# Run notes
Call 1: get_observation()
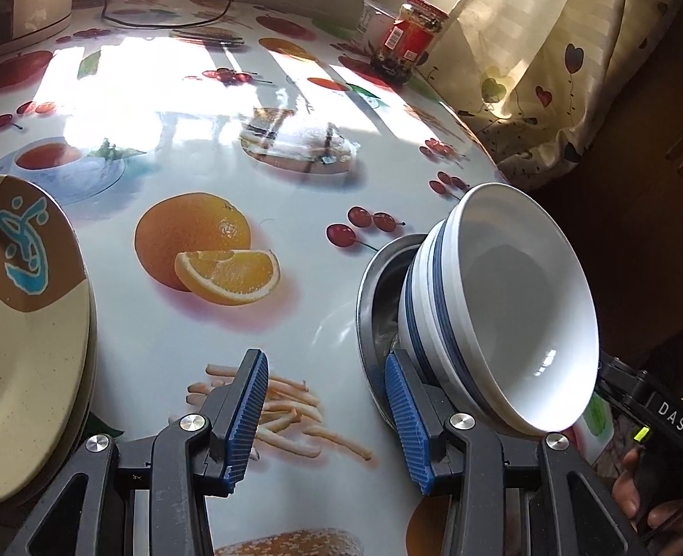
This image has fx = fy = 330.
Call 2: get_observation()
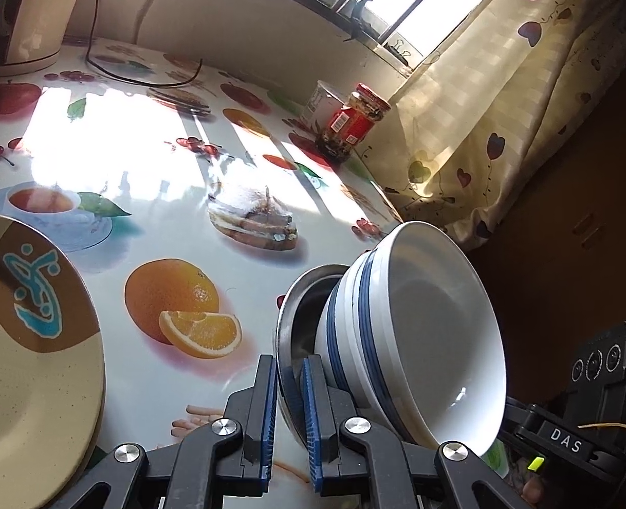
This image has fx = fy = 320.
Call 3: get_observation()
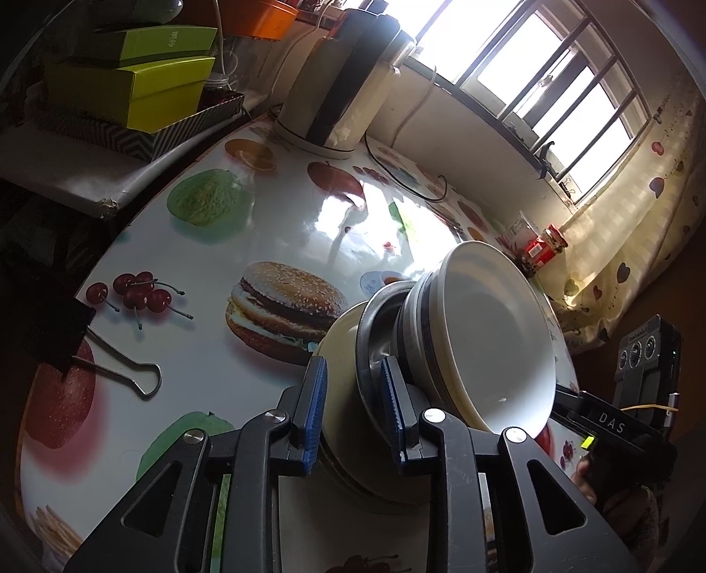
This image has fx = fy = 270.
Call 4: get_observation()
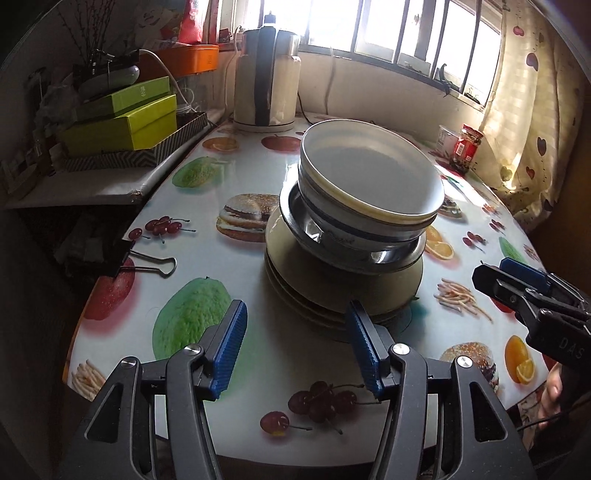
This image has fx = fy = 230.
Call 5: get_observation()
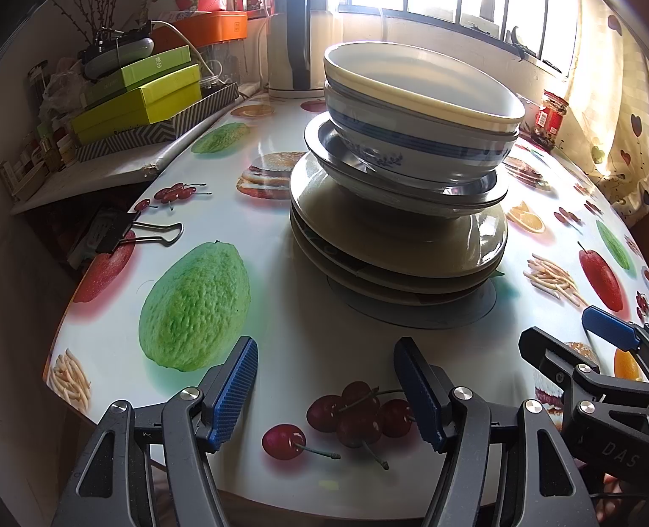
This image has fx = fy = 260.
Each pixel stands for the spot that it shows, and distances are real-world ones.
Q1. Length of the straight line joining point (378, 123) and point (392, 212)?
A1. ~2.0 inches

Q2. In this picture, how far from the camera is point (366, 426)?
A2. ~3.9 inches

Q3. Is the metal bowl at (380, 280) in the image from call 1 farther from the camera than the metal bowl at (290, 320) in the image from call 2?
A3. yes

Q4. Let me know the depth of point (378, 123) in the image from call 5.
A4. ~3.7 inches

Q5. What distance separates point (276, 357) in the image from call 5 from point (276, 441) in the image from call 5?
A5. ~1.6 inches

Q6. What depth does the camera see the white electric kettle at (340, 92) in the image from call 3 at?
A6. ~9.7 inches

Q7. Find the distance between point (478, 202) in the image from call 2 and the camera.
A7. ~27.8 inches

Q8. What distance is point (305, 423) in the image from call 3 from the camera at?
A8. ~2.9 inches

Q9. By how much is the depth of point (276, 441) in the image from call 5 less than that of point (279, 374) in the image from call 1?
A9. 2.2 inches

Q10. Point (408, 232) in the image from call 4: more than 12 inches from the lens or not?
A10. no

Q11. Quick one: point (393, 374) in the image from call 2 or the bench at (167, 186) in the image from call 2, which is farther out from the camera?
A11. the bench at (167, 186) in the image from call 2

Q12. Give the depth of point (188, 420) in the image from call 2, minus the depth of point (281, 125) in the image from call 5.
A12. -6.3 inches

